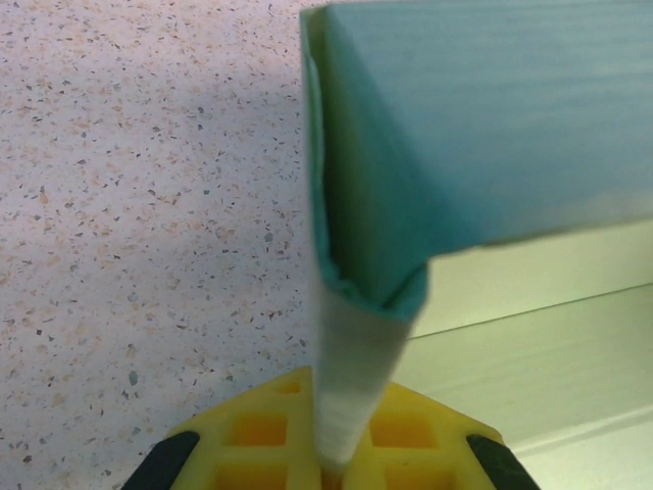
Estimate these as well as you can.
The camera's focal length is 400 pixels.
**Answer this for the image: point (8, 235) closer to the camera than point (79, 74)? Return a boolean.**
True

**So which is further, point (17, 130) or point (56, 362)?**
Point (17, 130).

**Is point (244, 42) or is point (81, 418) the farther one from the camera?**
Point (244, 42).

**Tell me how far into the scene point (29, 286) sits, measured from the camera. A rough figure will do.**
6 in.

